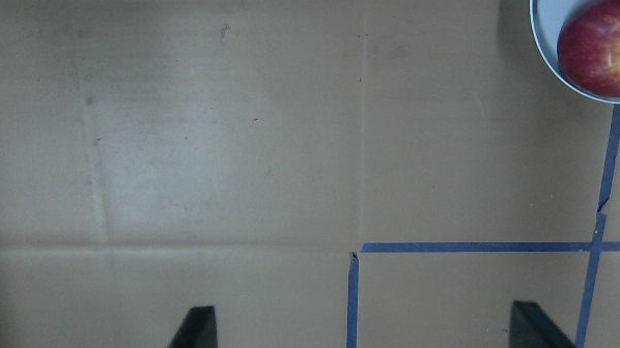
(1) In this image, is the apple at <607, 35> less than 700 millimetres from the tips of the fingers?
Solution: yes
